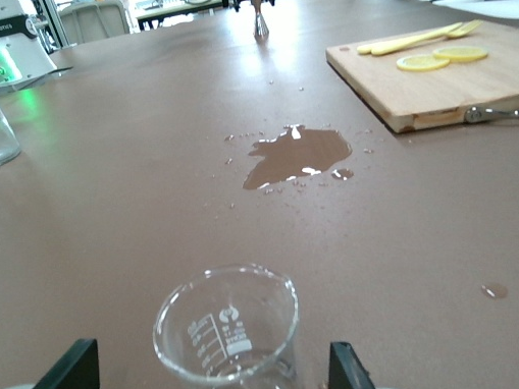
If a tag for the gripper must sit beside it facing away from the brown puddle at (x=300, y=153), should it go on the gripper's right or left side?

left

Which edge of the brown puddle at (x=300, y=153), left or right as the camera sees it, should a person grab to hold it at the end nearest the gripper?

left

